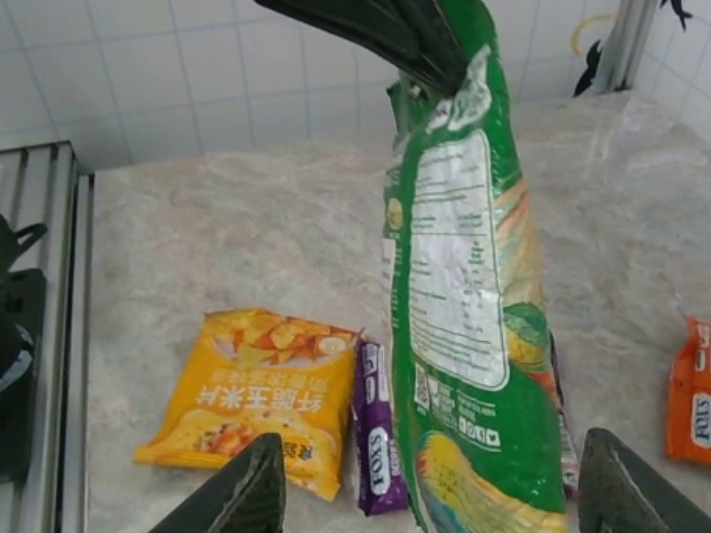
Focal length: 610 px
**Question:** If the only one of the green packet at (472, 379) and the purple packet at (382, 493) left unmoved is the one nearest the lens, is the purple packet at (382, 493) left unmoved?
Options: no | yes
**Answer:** no

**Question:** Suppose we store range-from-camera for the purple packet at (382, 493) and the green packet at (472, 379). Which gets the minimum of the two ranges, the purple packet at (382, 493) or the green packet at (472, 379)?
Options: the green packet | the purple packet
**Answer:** the green packet

